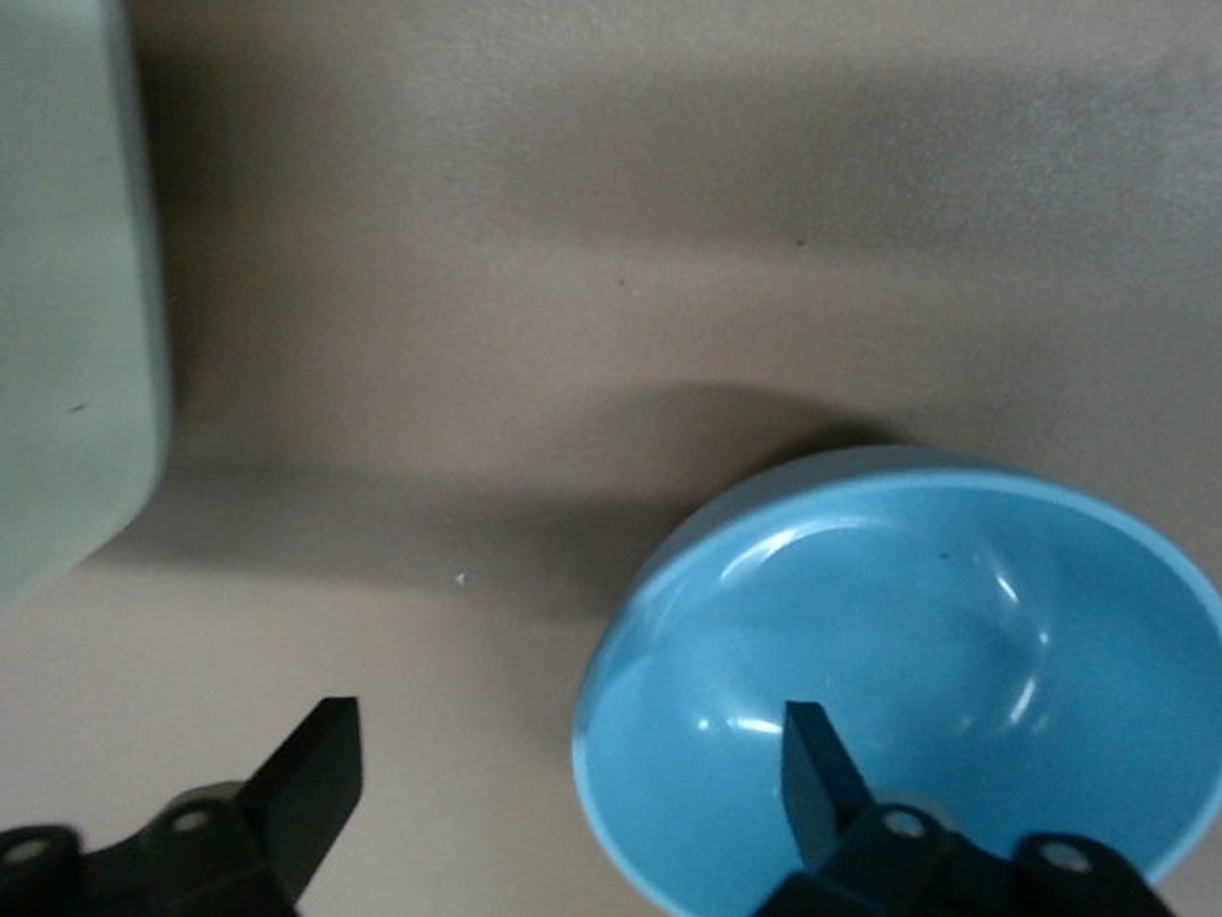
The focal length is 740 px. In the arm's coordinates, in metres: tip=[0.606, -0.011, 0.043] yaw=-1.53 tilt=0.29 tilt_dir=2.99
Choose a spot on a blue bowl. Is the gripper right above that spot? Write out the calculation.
Blue bowl: at (1007, 648)
Spot straight below the gripper: (570, 746)
Error right in the image ≈ 0.108 m
Error up in the image ≈ 0.005 m
Image right, in the arm's axes = (cos(yaw), sin(yaw)) = (cos(-1.53), sin(-1.53)) = (0.041, -0.999)
Image up, in the arm's axes = (-sin(yaw), cos(yaw)) = (0.999, 0.041)
Move = error right × image right + error up × image up = 0.108 × (0.041, -0.999) + 0.005 × (0.999, 0.041) = (0.009, -0.108) m
New position = tip + move = (0.606, -0.011) + (0.009, -0.108) = (0.615, -0.119) m
Distance to move = √(0.009² + (-0.108)²) = 0.108 m
Lined up (within 0.02 m)? 0.108 ≥ 0.02, so no
